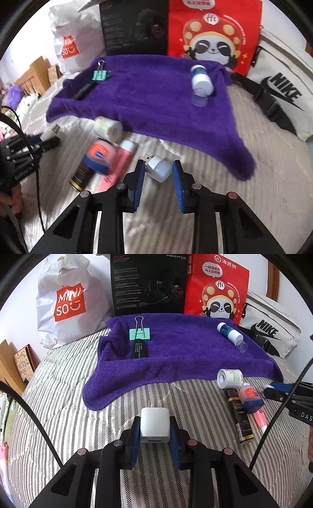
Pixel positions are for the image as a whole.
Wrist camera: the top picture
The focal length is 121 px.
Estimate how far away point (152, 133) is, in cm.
15.3
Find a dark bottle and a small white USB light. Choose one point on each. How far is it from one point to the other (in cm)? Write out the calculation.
Dark bottle: pixel (80, 176), depth ≈ 11.8 cm
Small white USB light: pixel (159, 171), depth ≈ 10.8 cm
Difference across the image ≈ 9.9 cm
Depth difference = 11.8 − 10.8 = 1.0 cm
Distance = √(difference across the image² + depth difference²) = √(9.9² + 1.0²) = 10.0 cm
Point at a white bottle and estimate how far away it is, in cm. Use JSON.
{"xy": [108, 128], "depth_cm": 13.6}
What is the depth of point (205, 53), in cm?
23.6
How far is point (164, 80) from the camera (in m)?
0.237
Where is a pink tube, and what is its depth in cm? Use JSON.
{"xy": [119, 162], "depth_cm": 12.8}
